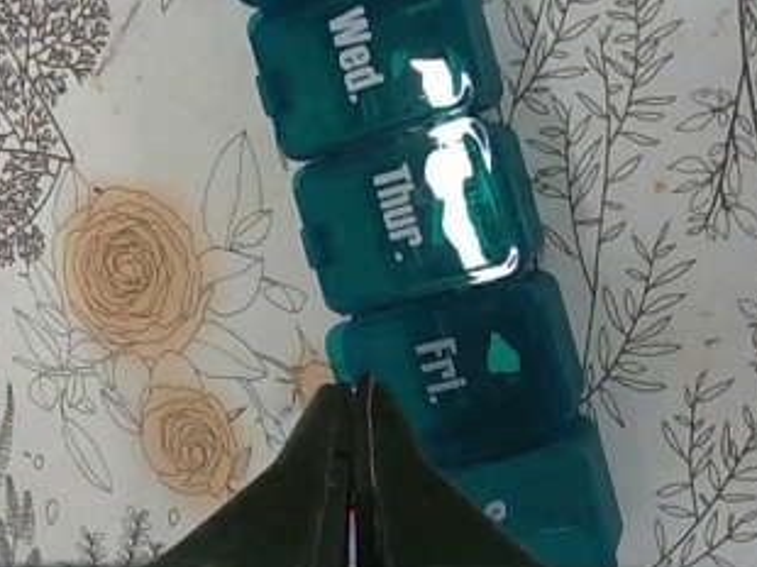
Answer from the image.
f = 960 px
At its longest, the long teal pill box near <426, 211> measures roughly 0.042 m.
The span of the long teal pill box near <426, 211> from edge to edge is 0.027 m.
